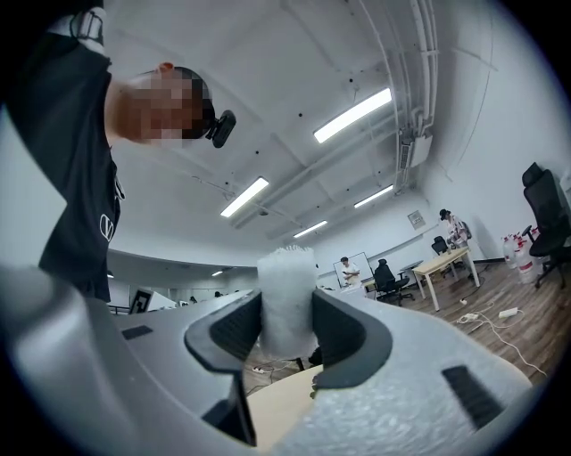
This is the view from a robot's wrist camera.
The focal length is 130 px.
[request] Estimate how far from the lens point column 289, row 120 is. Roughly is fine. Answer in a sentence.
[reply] The estimated depth of point column 289, row 120 from the camera is 2.1 m.
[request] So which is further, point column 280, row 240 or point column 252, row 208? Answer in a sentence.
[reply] Between point column 280, row 240 and point column 252, row 208, the greater distance from the camera belongs to point column 280, row 240.
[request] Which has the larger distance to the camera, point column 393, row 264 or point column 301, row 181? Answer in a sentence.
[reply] Ranking point column 393, row 264 and point column 301, row 181 by depth, the farther comes out as point column 393, row 264.
